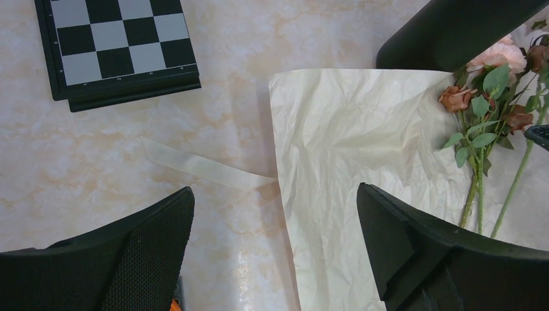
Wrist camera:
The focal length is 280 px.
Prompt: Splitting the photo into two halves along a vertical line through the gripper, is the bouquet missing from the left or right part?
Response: left

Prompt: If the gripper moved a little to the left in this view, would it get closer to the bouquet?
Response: no

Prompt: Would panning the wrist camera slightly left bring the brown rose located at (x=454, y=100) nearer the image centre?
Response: no

